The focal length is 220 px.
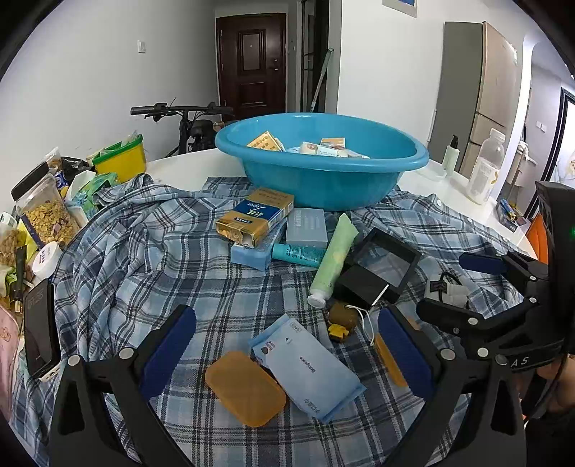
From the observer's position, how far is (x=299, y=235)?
0.25 meters

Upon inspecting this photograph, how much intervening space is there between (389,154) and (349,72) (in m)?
1.34

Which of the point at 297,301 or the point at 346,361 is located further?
the point at 297,301

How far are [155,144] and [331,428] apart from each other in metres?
1.58

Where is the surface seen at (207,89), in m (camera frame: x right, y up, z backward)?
(-1.131, 2.177, -2.438)

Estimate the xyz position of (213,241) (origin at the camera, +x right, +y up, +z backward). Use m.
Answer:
(-0.087, 0.001, -0.251)

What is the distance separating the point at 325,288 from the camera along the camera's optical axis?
0.20m

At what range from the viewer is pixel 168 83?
119.2 cm

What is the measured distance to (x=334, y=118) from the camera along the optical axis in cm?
44.1

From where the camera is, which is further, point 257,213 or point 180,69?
point 180,69

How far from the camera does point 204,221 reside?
302 millimetres

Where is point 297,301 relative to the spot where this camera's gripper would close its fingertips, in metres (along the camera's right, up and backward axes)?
(0.010, -0.022, -0.076)

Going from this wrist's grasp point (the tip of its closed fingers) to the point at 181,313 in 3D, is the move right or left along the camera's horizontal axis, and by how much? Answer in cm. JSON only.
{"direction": "left", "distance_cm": 5.0}

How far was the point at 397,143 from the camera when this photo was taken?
0.35 metres

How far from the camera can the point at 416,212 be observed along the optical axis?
0.30 metres

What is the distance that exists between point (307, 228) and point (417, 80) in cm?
188.3

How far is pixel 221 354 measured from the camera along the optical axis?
169 mm

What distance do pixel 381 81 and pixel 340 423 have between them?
186.6 cm

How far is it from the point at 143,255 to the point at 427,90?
6.943 ft

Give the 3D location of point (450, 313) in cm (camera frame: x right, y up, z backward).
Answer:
(11.0, -4.8, -11.3)

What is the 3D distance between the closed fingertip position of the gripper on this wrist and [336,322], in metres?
0.07

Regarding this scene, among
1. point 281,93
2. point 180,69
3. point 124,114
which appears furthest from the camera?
point 281,93

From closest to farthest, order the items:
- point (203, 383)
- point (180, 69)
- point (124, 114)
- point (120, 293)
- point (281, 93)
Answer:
point (203, 383), point (120, 293), point (124, 114), point (180, 69), point (281, 93)

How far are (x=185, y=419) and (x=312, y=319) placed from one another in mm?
147

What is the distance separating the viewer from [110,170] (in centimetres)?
37.6

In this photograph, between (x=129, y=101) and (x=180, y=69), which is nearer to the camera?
(x=129, y=101)

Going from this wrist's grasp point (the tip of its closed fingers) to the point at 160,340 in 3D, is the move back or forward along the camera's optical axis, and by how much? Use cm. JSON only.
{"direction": "back", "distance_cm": 5.9}
